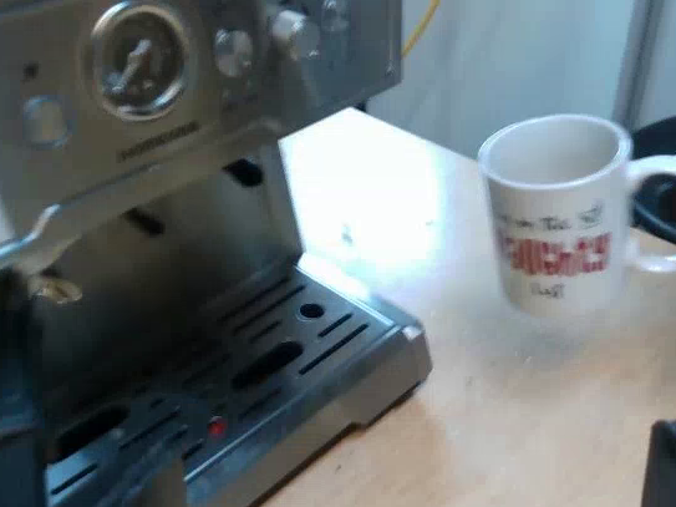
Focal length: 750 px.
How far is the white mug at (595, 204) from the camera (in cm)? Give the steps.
Physical span ≈ 10.8 cm
Edge pixels: (579, 115), (613, 297)
Span in the image = √((613 - 579)² + (297 - 115)²) = 185 px
Depth = focal length · physical span / span in the image = 750 · 10.8 / 185 = 43.8 cm
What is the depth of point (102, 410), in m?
0.453
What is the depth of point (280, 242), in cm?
55.4
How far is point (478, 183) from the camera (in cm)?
76.3
